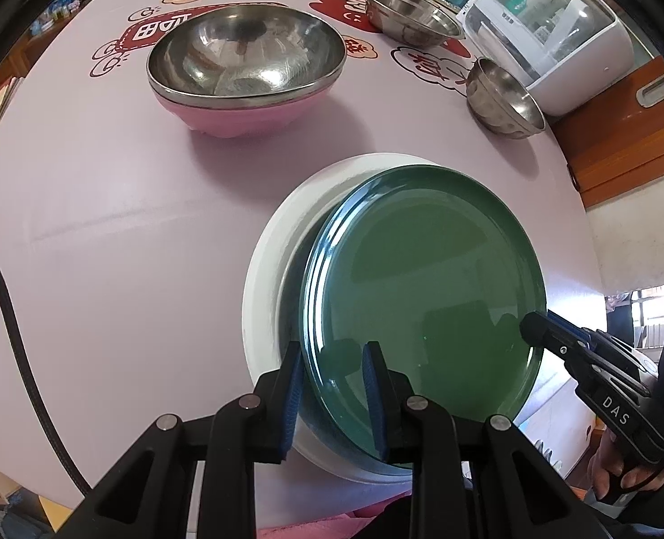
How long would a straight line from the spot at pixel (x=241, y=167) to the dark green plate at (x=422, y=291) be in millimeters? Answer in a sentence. A string stretched from the spot at pixel (x=241, y=167) to the dark green plate at (x=422, y=291) would measure 137 mm.
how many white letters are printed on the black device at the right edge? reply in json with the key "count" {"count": 3}
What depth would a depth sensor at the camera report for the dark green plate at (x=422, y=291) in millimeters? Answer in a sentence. Relative to the camera, the dark green plate at (x=422, y=291) sits at a depth of 146 mm.
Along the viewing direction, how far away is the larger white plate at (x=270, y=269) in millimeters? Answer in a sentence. From the look of it, the larger white plate at (x=270, y=269) is 139 mm from the camera.
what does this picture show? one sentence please a black gripper reaches toward a stack of plates on a pale pinkish table, with some shiny metal bowls farther back.
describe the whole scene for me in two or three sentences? a table with a pale pinkish cover and red printed designs holds a stack of dishes topped by a green plate, with a white one underneath. metal bowls sit toward the back, one of them on top of something pink, and a white appliance is in the top right corner. black gripper fingers come in from the bottom, and a hand holds another black device at the right.
